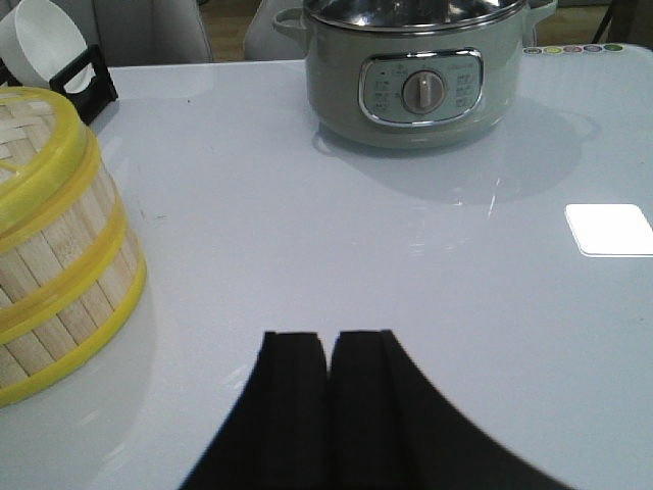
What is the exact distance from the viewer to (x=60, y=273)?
13.51 inches

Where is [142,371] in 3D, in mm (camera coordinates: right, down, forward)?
(-133, 101, 371)

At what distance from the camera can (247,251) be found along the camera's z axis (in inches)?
18.15

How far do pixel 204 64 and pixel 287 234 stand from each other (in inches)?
17.75

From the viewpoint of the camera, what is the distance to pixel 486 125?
0.54 meters

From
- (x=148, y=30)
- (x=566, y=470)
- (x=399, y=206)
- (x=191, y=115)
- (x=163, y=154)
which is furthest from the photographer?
(x=148, y=30)

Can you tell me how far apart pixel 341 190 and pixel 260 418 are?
44.6 centimetres

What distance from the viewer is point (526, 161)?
0.54 metres

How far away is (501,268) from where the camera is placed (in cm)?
41.8

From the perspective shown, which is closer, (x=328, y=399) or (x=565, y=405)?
(x=328, y=399)

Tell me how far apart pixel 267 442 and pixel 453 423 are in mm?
29

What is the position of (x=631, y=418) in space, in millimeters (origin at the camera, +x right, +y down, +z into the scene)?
(191, 114, 314)

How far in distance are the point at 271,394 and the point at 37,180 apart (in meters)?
0.29

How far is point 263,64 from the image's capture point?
2.577ft

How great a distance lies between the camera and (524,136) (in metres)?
0.57

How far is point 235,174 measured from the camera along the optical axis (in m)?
0.56

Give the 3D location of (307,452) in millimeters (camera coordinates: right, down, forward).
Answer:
(-2, 33, 76)

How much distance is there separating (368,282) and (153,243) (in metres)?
0.21

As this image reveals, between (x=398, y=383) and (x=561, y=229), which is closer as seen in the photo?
(x=398, y=383)

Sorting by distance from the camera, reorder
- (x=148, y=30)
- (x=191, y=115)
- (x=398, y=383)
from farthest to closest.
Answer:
(x=148, y=30)
(x=191, y=115)
(x=398, y=383)

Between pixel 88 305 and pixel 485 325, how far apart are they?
0.959 feet

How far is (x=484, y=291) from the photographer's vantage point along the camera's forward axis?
0.40 m

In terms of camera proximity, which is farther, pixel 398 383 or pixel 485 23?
pixel 485 23
